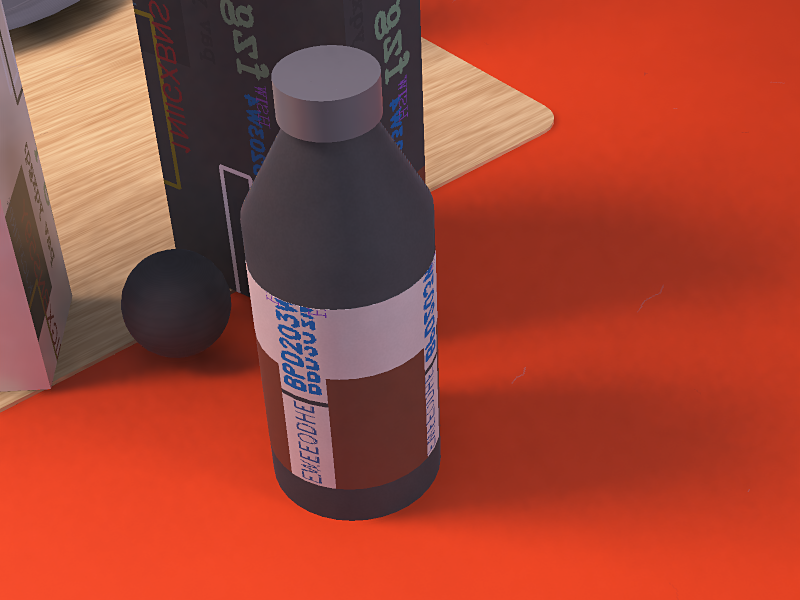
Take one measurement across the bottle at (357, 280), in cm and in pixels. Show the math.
Actual size ≈ 5.5 cm
Edge pixels: (250, 294), (435, 271)
Apparent size = √((435 - 250)² + (294 - 271)²) = 186 px
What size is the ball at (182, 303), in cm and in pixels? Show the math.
Actual size ≈ 3.9 cm
Edge pixels: (121, 303), (230, 303)
Apparent size = 230 - 121 = 109 px
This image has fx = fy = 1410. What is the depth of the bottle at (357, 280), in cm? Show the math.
Depth = focal length × actual size / apparent size = 1410 × 5.5 / 186 = 41.7 cm
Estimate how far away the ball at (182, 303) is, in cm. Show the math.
Depth = focal length × actual size / apparent size = 1410 × 3.9 / 109 = 50.4 cm
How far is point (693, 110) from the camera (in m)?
0.641
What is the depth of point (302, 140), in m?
0.385
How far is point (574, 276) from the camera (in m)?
0.551
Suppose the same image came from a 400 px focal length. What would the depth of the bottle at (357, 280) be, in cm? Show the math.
Depth = focal length × actual size / apparent size = 400 × 5.5 / 186 = 11.8 cm
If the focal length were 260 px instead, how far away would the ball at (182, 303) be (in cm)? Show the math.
Depth = focal length × actual size / apparent size = 260 × 3.9 / 109 = 9.3 cm
